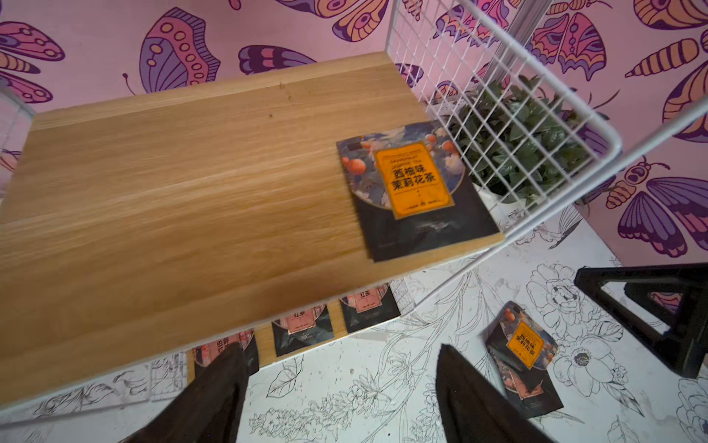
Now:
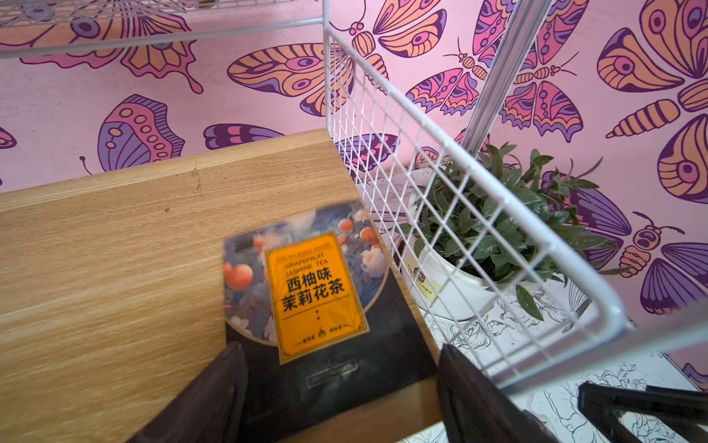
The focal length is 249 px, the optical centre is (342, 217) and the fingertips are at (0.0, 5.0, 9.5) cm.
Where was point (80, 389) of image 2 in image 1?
[259, 224]
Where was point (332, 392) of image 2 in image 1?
[432, 236]
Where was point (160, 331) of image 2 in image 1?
[299, 195]
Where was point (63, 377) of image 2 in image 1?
[244, 218]
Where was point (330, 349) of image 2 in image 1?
[429, 213]
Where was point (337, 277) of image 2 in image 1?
[430, 171]
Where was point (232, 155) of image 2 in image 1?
[307, 73]
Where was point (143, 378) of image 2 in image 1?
[298, 220]
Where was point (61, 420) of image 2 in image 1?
[255, 238]
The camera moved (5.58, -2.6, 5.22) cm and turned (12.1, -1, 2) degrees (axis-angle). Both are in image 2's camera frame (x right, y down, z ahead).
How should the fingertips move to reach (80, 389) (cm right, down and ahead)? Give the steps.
In image 1: (259, 224)
Lens distortion: small
With the camera's turn undone = (259, 224) rotated by (-12.1, 1, -2) degrees = (263, 280)
Disparity in x = 263 - 80 = 183 px
Pixels from centre = 263 - 342 = -79 px
Depth = (focal length · move right - pixels from centre · move ahead) / disparity = (249 · 5.58 - (-79) · 5.22) / 183 = (1389.42 - (-412.38)) / 183 = 1801.8 / 183 = 9.8 cm
Right of the camera ≈ -10.4 cm
Down from the camera ≈ 6.4 cm
Offset = (right, down, depth) - fingertips = (-10.4, 6.4, 9.8) - (0.0, 5.0, 9.5) = (-10.4, 1.4, 0.3) cm
Would closing now pinch that exact spot? no
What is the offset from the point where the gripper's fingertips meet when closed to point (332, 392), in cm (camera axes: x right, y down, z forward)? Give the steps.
In image 1: (432, 236)
Lens distortion: small, but non-square pixels can throw off triangulation
Depth ≈ 9.3 cm
Right of the camera ≈ -0.4 cm
Down from the camera ≈ 6.1 cm
Offset = (right, down, depth) - fingertips = (-0.4, 6.1, 9.3) - (0.0, 5.0, 9.5) = (-0.4, 1.1, -0.2) cm
Would closing now pinch that exact spot? yes
